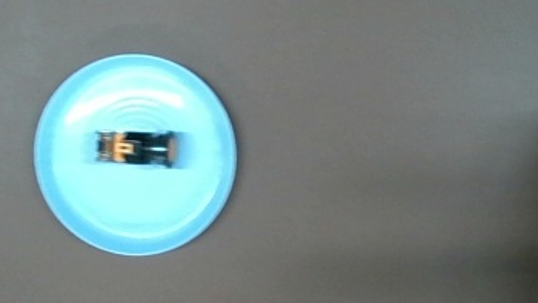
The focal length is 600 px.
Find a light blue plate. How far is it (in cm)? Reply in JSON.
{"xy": [126, 209], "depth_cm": 56.8}
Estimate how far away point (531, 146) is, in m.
0.545
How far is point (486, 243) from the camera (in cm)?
55.6
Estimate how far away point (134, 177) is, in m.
0.564
